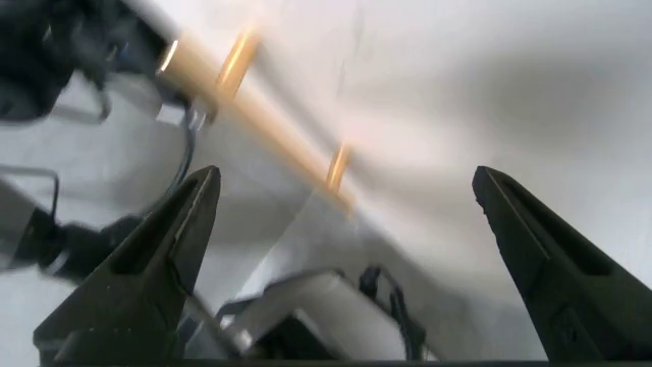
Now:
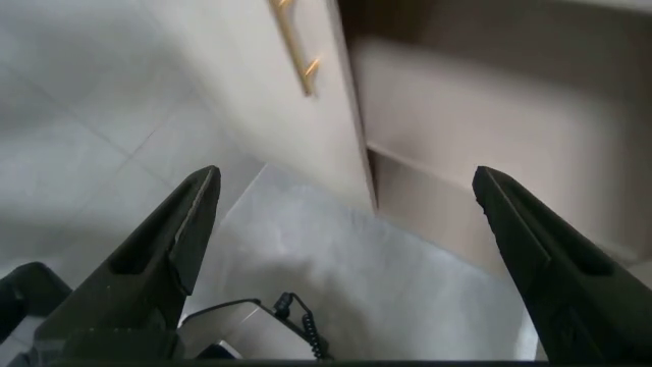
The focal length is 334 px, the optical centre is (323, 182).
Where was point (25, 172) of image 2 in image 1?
[132, 117]
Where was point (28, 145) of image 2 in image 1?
[131, 90]
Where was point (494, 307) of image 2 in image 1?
out of view
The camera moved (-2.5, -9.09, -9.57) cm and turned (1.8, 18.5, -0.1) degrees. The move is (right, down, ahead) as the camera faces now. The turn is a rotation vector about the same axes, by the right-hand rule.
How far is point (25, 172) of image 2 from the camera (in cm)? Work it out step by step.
In image 1: (132, 117)
Lens distortion: small
Without the rotation = (132, 117) rotated by (-1.8, -18.5, 0.1) degrees = (-49, 109)
Parallax in x = -49 − 25 = -74 px
Pixels from centre = -49 − 323 = -372 px
Depth = (focal length × move right − pixels from centre × move ahead) ÷ parallax = (334 × (-2.5) − (-372) × (-9.57)) ÷ (-74) = (-835 − 3560.04) ÷ (-74) = -4395.04 ÷ (-74) = 59.4 cm
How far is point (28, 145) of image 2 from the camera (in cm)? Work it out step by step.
In image 1: (131, 90)
Lens distortion: small
Without the rotation = (131, 90) rotated by (-1.8, -18.5, 0.1) degrees = (-50, 75)
Parallax in x = -50 − 28 = -78 px
Pixels from centre = -50 − 323 = -373 px
Depth = (focal length × move right − pixels from centre × move ahead) ÷ parallax = (334 × (-2.5) − (-373) × (-9.57)) ÷ (-78) = (-835 − 3569.61) ÷ (-78) = -4404.61 ÷ (-78) = 56.5 cm
